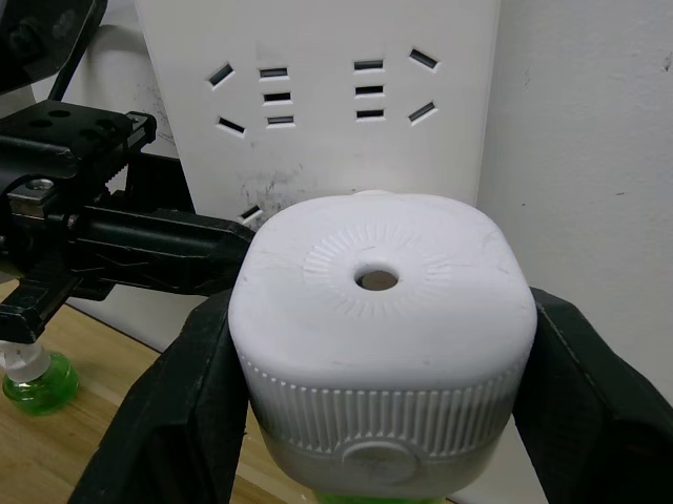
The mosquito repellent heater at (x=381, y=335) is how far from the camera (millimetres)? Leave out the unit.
68
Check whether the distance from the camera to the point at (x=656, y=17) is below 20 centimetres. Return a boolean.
true
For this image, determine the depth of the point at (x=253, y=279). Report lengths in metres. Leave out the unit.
0.079
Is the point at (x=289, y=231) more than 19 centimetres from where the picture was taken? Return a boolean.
false
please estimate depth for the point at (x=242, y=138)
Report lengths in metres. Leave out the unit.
0.119
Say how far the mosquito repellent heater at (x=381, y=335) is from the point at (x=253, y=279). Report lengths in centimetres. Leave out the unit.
2.7
